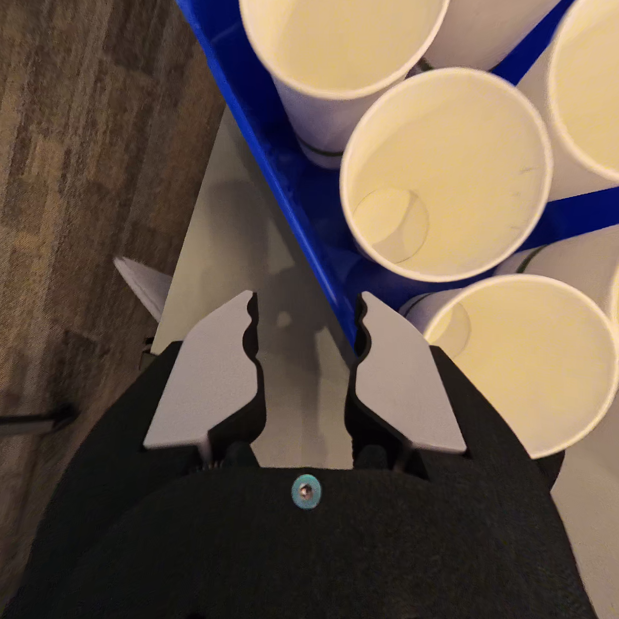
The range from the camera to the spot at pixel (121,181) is 97.1 centimeters.
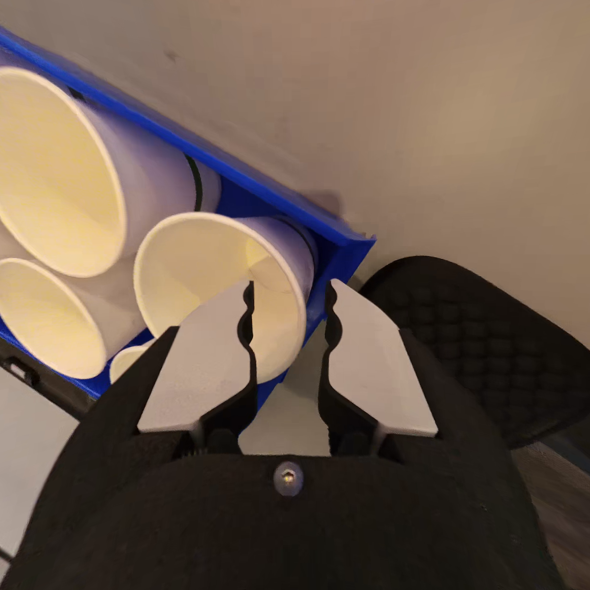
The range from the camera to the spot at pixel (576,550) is 116.8 centimeters.
